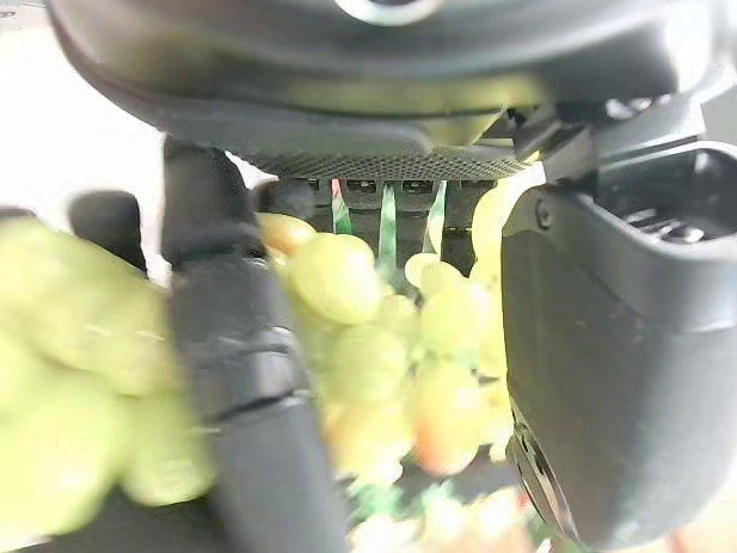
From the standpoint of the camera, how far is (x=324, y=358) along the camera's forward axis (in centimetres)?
9.5

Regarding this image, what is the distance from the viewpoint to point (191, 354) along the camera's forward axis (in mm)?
67

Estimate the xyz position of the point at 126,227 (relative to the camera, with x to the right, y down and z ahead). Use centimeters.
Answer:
(-6.7, -1.4, 10.4)

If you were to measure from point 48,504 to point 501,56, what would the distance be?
12.5 cm

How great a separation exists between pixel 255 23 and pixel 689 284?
6.3 cm

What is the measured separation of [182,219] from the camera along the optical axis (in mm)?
75

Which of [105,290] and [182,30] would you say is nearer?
[182,30]

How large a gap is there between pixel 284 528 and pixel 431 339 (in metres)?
0.058

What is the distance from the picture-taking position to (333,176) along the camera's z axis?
0.313 ft

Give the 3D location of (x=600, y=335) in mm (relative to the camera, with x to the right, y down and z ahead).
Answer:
(39, 10, 59)

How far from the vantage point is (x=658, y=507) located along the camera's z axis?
0.064m

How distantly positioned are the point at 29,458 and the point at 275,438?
5.9cm

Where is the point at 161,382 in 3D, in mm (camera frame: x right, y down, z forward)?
(-49, 25, 88)

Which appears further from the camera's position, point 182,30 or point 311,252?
point 311,252

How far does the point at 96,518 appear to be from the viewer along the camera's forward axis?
0.285ft

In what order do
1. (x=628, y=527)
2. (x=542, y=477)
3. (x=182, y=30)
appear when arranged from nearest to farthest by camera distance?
(x=182, y=30) → (x=628, y=527) → (x=542, y=477)

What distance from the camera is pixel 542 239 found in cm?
6.7

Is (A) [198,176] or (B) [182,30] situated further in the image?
(A) [198,176]

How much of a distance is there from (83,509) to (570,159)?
126 millimetres

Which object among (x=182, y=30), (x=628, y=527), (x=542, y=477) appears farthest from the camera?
(x=542, y=477)

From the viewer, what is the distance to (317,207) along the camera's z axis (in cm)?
13.4

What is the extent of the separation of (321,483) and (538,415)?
2.01 inches

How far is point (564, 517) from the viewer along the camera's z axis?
0.083 m
